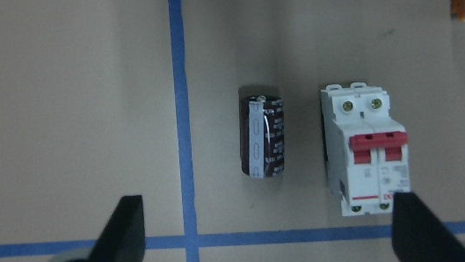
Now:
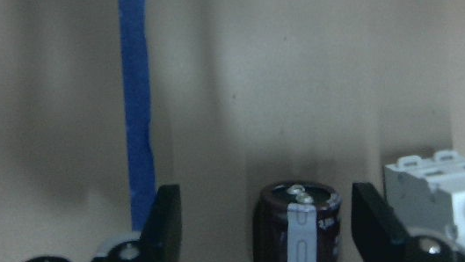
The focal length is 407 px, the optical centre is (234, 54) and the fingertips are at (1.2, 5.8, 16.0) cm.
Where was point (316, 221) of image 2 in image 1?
[263, 109]
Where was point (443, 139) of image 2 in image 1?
[361, 76]
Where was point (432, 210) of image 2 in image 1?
[329, 108]
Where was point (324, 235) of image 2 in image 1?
[268, 117]
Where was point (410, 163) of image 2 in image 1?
[334, 88]
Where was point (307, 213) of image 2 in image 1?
[258, 105]
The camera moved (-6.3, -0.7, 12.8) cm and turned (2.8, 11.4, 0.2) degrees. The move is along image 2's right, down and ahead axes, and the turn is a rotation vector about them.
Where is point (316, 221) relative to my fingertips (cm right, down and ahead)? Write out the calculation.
Match in image 1: (263, 109)
Lens distortion: small
Corrected for the turn = (263, 109) rotated by (-2.8, -11.4, -0.2) degrees = (182, 130)
Disparity in x = 182 - 316 = -134 px
Pixels from centre = 182 - 234 = -52 px
Depth = (focal length * move right - pixels from centre * move ahead) / disparity = (407 * (-6.3) - (-52) * 12.8) / (-134) = (-2564.1 - (-665.6)) / (-134) = -1898.5 / (-134) = 14.2 cm
Right of the camera = (x - centre x) * depth / focal length = (316 - 234) * 14.2 / 407 = 2.9 cm
Down from the camera = (y - centre y) * depth / focal length = (221 - 54) * 14.2 / 407 = 5.8 cm
From the fingertips = (right, down, depth) - fingertips = (2.9, 5.8, 14.2) - (1.2, 5.8, 16.0) = (1.7, 0.0, -1.8) cm
Between the fingers? yes
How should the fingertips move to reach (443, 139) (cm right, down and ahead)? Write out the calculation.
Match in image 1: (361, 76)
Lens distortion: small
Corrected for the turn = (361, 76) rotated by (-2.8, -11.4, -0.2) degrees = (277, 94)
Disparity in x = 277 - 443 = -166 px
Pixels from centre = 277 - 234 = 43 px
Depth = (focal length * move right - pixels from centre * move ahead) / disparity = (407 * (-6.3) - 43 * 12.8) / (-166) = (-2564.1 - 550.4) / (-166) = -3114.5 / (-166) = 18.8 cm
Right of the camera = (x - centre x) * depth / focal length = (443 - 234) * 18.8 / 407 = 9.7 cm
Down from the camera = (y - centre y) * depth / focal length = (139 - 54) * 18.8 / 407 = 3.9 cm
From the fingertips = (right, down, depth) - fingertips = (9.7, 3.9, 18.8) - (1.2, 5.8, 16.0) = (8.5, -1.9, 2.8) cm
Between the fingers? no
